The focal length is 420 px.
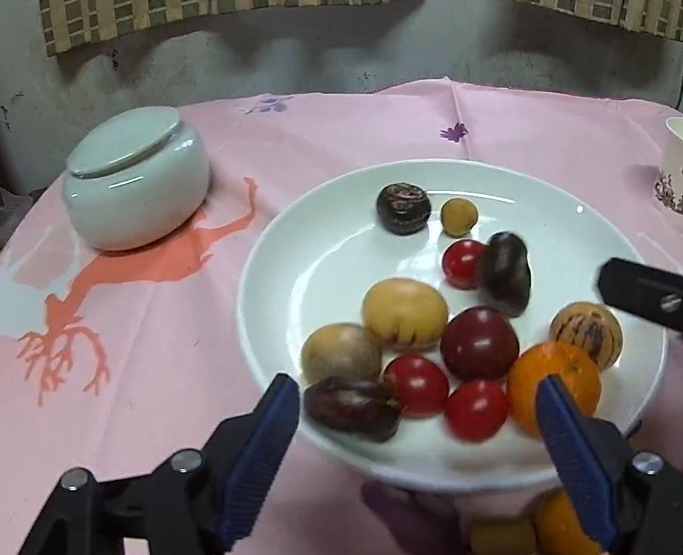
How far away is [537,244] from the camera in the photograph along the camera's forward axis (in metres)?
0.28

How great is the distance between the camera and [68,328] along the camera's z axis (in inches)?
10.26

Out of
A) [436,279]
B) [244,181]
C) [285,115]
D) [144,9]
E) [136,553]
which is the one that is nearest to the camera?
[136,553]

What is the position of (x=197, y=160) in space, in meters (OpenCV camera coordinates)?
(-0.124, -0.096, 0.328)

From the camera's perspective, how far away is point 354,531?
16.3cm

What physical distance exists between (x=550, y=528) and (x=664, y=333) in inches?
5.12

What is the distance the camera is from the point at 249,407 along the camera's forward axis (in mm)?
212

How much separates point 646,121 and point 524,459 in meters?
0.50

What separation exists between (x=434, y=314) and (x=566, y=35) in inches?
36.83

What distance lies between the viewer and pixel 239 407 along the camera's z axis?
0.21 m

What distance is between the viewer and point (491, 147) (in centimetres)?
37.3

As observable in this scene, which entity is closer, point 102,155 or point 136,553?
point 136,553

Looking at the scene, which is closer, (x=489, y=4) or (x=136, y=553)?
(x=136, y=553)

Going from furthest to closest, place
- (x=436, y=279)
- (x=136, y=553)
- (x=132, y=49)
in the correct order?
1. (x=132, y=49)
2. (x=436, y=279)
3. (x=136, y=553)

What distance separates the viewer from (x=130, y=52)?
834 mm

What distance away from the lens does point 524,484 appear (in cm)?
14.1

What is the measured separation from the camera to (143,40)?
2.681 ft

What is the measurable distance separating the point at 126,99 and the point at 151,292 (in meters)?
0.90

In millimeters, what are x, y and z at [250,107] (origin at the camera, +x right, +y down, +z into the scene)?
(-118, -205, 476)

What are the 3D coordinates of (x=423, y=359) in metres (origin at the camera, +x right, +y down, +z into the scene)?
(0.038, 0.039, 0.191)

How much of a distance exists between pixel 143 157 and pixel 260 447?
0.27 metres

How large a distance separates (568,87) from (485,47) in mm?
246
